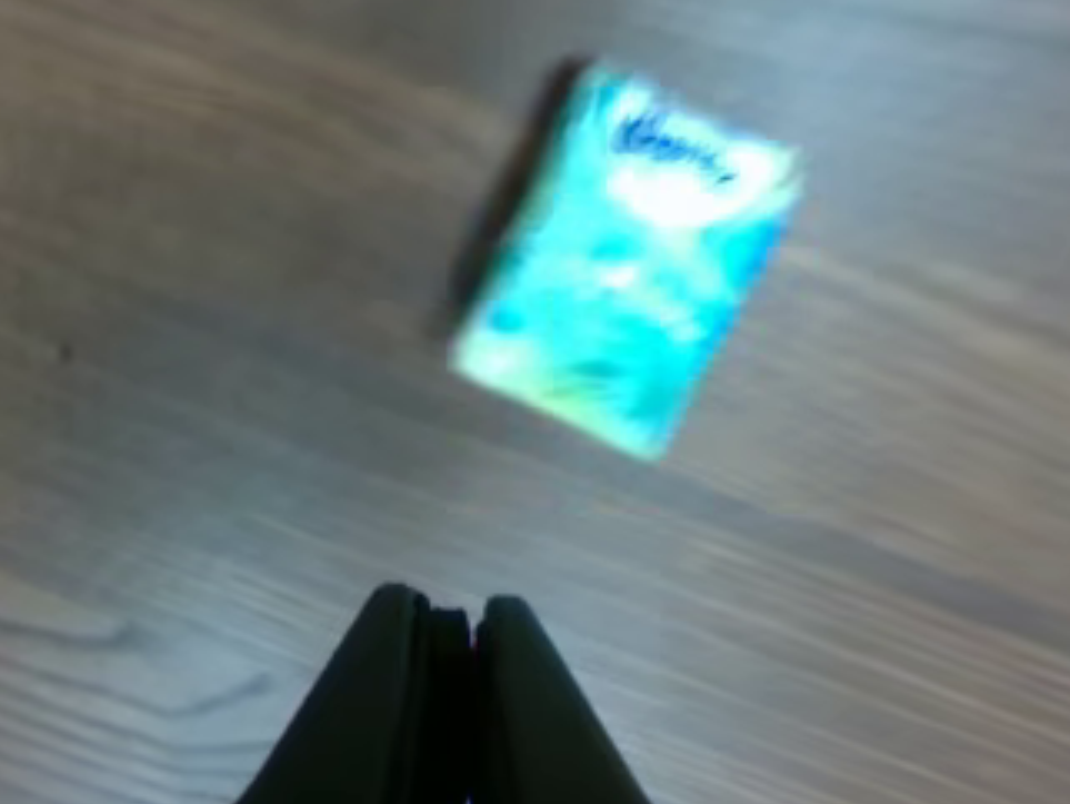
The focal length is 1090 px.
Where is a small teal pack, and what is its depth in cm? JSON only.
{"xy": [641, 238], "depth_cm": 23.5}
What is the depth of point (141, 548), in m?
0.288
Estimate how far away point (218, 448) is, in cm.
28.1
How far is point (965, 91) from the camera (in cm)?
25.4
